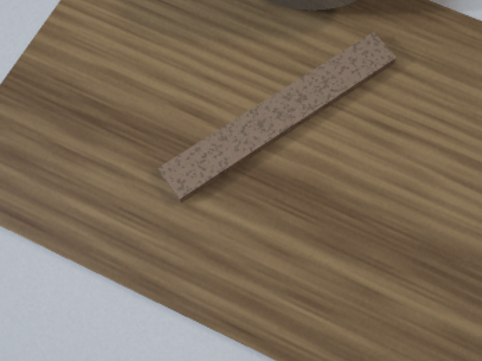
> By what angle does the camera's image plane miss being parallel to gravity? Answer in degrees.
71
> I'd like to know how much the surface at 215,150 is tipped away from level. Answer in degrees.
0
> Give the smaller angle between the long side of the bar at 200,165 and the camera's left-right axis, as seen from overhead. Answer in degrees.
35
